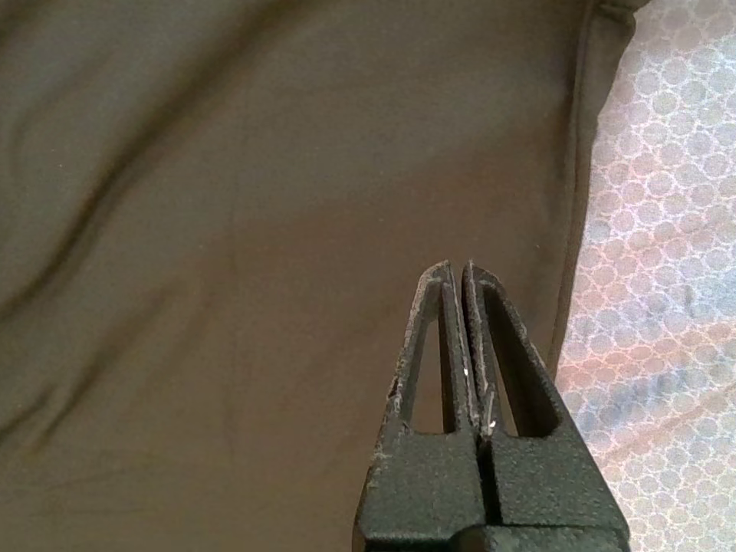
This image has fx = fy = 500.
The distance from the camera to the surface at (x=1, y=493) exceeds that to the surface at (x=602, y=271) by 76 millimeters.
From the lens, the surface at (x=591, y=166) is about 148 millimeters away.
The estimated depth of the surface at (x=67, y=68) from the camera is 174 millimeters.
The straight-line distance between the surface at (x=1, y=493) and the surface at (x=591, y=166) is 277 millimeters.
